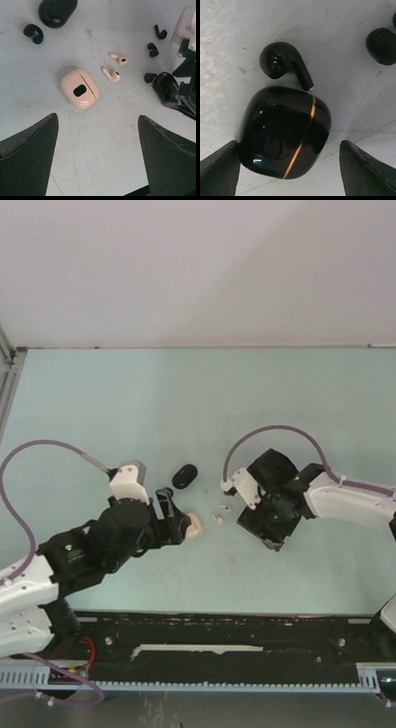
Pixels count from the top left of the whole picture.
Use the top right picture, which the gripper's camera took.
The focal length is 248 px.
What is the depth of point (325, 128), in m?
0.124
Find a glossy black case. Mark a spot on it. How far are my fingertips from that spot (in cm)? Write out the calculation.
Where the fingertips would meet: at (288, 145), depth ≈ 14.9 cm
Glossy black case: at (284, 131), depth ≈ 11.9 cm
Forward = object depth − fingertip depth = 11.9 − 14.9 = -3.0 cm
Right of the fingertips ≈ -0.2 cm
Down from the fingertips ≈ -1.0 cm
Straight-line distance = √(forward² + right² + down²) = √((-3.0)² + (-0.2)² + (-1.0)²) = 3.2 cm
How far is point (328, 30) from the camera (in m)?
0.115
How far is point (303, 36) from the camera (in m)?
0.117
